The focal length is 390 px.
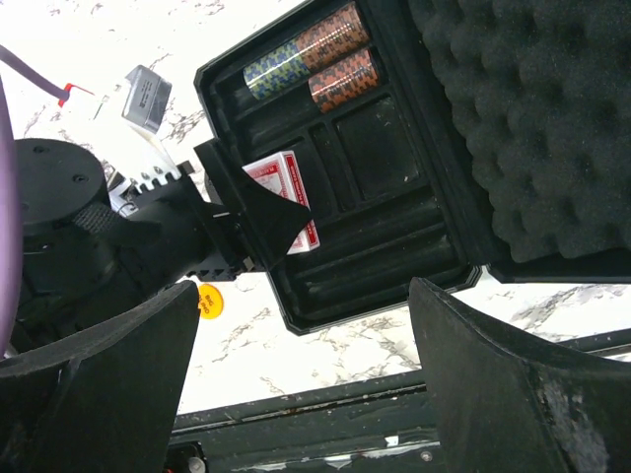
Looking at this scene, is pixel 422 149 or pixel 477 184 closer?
pixel 477 184

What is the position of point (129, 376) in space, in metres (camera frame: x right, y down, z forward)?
(-0.047, 0.034, 0.095)

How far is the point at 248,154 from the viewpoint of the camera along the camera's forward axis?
0.449 meters

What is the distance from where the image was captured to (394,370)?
17.81 inches

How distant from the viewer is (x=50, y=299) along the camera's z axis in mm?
189

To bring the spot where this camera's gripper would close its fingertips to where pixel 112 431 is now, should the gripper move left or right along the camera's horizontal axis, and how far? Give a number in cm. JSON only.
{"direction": "left", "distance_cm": 4.1}

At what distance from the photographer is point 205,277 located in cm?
31.1

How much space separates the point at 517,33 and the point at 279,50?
0.750ft

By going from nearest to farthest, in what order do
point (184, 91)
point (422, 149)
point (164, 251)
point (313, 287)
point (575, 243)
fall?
point (164, 251), point (575, 243), point (422, 149), point (313, 287), point (184, 91)

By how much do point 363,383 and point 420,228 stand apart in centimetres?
20.6

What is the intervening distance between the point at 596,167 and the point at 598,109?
3.5 centimetres

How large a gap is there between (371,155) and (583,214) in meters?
0.213

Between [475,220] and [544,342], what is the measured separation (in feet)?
0.907

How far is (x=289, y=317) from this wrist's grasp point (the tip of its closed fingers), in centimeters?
29.4

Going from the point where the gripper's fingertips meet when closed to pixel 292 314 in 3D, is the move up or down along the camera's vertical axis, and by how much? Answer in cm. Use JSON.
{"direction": "down", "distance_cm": 6.6}

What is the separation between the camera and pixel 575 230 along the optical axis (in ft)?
0.908

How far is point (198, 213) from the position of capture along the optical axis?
263 mm

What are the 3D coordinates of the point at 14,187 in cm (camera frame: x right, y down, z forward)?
(-12.1, -2.1, 15.2)

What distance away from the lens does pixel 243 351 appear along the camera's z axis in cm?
52.1

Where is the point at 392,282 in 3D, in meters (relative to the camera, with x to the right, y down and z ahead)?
(0.080, 0.046, 0.416)

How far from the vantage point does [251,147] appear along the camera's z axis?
457 millimetres

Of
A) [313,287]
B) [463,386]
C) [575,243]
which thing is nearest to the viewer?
[463,386]

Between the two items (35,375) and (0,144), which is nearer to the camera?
(35,375)

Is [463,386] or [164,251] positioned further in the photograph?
[164,251]

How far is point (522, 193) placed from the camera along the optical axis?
312 mm

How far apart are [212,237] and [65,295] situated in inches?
3.89

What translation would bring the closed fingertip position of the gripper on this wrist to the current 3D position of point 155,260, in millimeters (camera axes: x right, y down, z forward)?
(-98, -6, 95)
